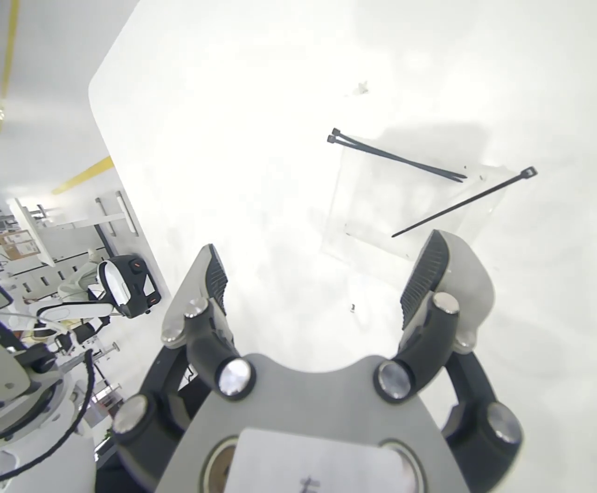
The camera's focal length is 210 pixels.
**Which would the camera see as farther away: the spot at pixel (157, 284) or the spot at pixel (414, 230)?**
The spot at pixel (157, 284).

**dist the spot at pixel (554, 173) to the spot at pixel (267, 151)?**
22.1 centimeters.

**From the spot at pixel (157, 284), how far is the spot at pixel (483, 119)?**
316.0 centimeters.

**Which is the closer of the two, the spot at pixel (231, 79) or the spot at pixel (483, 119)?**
The spot at pixel (483, 119).

